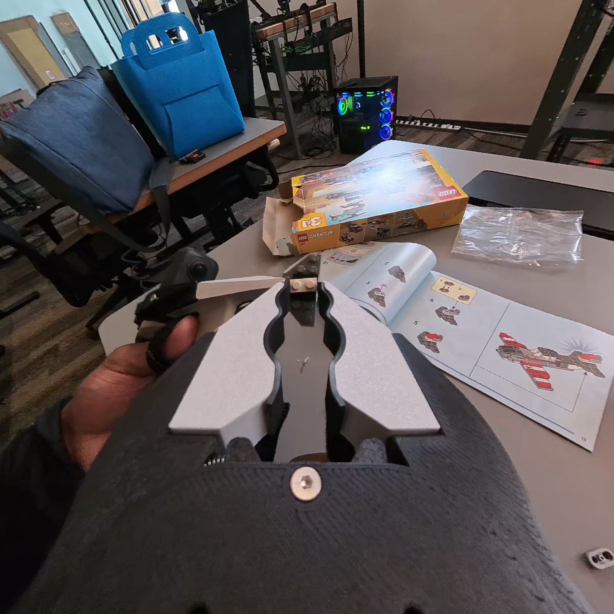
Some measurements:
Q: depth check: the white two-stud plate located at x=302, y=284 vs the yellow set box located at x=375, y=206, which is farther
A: The yellow set box.
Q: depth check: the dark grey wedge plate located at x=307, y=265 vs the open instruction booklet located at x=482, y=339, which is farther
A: The open instruction booklet.
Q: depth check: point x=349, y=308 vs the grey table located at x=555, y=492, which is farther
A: The grey table located at x=555, y=492.
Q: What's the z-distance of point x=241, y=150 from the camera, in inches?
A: 35 inches.
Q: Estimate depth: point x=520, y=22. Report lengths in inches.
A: 66 inches.
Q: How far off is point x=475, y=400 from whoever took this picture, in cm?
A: 25 centimetres.
